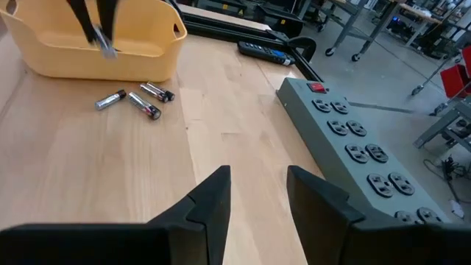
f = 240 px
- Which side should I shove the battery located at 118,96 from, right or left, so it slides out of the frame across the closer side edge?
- right
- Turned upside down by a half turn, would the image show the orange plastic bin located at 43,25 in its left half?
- no
